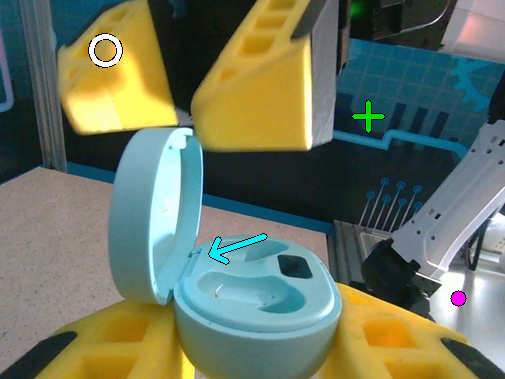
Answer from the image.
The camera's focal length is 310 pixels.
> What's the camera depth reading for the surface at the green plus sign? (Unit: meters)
0.640 meters
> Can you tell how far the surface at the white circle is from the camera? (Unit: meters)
0.112 meters
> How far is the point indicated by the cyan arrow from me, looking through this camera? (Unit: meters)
0.085 meters
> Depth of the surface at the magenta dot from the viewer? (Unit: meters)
0.574 meters
